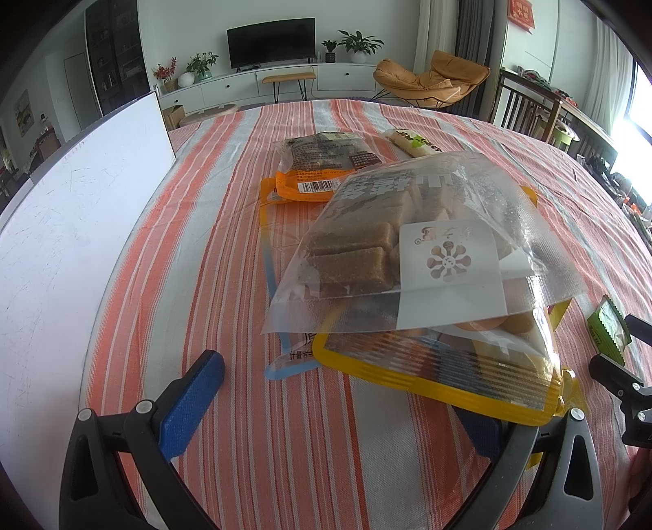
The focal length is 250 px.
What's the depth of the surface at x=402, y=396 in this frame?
0.101 m.
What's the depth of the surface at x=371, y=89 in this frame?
1.933 m.
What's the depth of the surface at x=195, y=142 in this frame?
0.275 m.
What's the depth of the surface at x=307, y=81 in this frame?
1.843 m.
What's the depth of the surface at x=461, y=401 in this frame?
0.061 m.
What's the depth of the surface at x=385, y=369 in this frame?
0.075 m.
